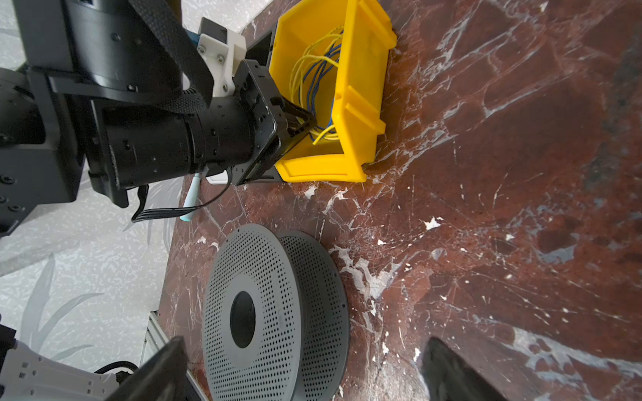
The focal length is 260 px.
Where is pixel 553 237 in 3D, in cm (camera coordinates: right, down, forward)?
(14.6, 2.2, 17.3)

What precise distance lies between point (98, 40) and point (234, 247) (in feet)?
0.776

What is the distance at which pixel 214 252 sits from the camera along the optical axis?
50.2 centimetres

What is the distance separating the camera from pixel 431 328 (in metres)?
0.210

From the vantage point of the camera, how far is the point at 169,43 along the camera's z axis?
0.427ft

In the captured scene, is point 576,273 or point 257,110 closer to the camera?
point 576,273

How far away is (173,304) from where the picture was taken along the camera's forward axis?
1.966 feet

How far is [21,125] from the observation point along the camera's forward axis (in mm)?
124

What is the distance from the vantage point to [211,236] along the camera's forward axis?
1.708ft

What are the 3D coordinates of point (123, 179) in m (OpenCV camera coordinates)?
(-0.127, -0.013, 0.154)

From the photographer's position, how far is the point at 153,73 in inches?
5.25

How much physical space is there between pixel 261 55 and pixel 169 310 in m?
0.601

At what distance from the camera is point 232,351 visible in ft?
0.911

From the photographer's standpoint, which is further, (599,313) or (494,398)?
(599,313)

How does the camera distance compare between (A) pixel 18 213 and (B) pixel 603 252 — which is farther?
(B) pixel 603 252

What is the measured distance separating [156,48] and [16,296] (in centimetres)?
77.8

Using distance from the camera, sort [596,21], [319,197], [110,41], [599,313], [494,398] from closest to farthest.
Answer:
[494,398], [110,41], [599,313], [596,21], [319,197]

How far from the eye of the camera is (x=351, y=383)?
247 mm

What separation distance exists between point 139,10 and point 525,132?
24.5 cm

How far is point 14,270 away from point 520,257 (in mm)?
903

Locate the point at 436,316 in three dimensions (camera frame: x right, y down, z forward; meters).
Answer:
(0.090, 0.086, 0.209)

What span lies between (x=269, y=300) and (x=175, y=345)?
172 millimetres

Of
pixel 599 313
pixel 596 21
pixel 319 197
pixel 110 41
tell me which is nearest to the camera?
pixel 110 41
